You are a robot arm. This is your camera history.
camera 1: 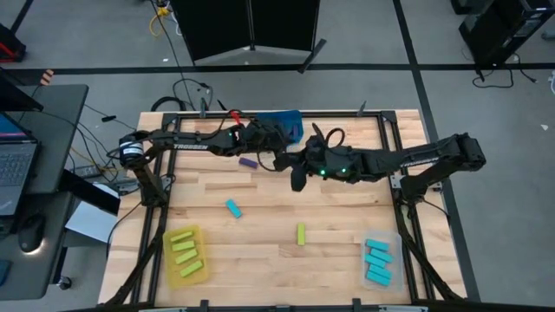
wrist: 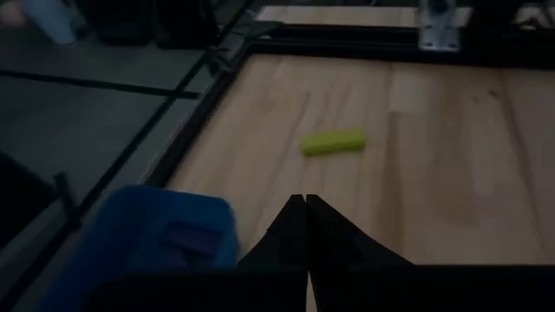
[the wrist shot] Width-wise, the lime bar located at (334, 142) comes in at 2.7 centimetres.
